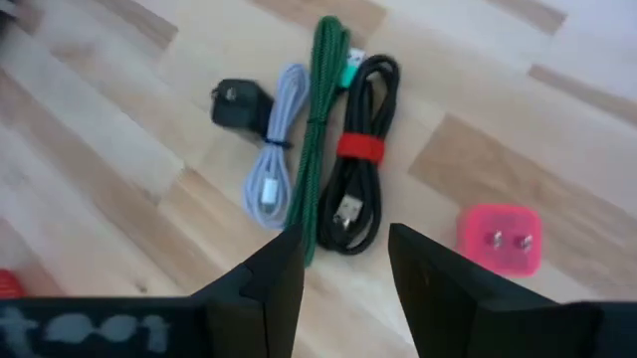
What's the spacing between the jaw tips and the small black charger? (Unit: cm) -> Distance from the fingertips to the small black charger: 13.4 cm.
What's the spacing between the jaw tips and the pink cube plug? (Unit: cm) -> Distance from the fingertips to the pink cube plug: 8.9 cm.
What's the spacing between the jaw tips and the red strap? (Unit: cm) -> Distance from the fingertips to the red strap: 9.3 cm.
